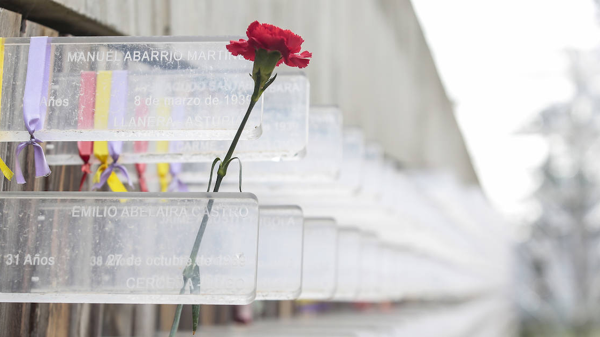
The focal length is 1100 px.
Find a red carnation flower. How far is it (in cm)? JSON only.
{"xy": [271, 44], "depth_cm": 81.2}
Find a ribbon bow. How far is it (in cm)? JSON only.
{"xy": [35, 103], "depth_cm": 87.0}
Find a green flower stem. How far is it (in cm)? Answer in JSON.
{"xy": [195, 251], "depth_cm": 84.6}
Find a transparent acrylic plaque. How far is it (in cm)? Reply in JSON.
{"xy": [98, 247], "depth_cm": 86.5}
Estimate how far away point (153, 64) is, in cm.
87.3
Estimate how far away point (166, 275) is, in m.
0.852
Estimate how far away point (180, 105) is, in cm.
86.4
